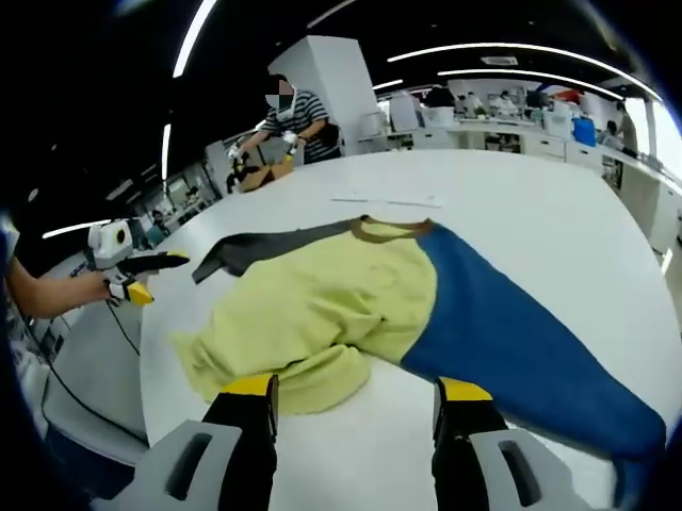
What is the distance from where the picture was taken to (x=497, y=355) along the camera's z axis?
0.137 meters

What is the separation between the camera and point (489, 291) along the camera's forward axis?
18.8cm

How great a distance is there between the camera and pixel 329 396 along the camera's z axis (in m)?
0.151

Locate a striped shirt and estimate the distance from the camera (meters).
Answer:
(299, 115), 1.256 meters

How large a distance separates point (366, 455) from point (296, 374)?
0.078m

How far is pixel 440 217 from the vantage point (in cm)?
33.2

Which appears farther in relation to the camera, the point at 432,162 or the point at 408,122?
the point at 408,122

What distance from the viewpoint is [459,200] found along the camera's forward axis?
1.190 feet

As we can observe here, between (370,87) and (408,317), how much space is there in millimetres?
3636

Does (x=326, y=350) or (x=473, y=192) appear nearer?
(x=326, y=350)

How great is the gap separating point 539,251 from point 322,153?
1.578 meters

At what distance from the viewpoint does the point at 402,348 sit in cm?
16.6

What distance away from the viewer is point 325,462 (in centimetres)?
11.2

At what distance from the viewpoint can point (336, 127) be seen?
4.737 ft

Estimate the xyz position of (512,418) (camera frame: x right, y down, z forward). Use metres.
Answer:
(0.105, 0.095, 0.098)

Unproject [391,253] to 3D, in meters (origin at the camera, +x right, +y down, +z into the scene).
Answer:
(0.047, -0.024, 0.265)

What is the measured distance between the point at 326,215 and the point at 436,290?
32.0 cm

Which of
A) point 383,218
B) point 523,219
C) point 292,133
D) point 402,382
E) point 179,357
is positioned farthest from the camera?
point 292,133
